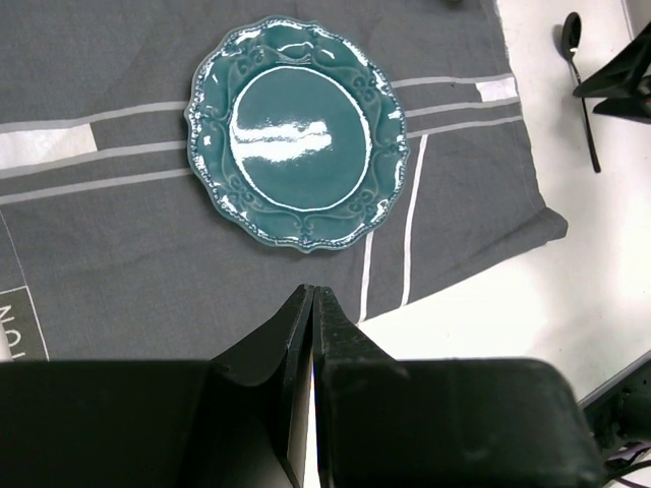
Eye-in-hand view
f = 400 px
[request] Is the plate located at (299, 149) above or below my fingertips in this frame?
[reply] above
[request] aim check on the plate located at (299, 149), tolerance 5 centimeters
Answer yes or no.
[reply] no
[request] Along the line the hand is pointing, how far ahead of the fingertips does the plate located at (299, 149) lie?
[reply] 21.3 centimeters
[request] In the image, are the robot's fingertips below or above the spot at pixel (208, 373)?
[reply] above
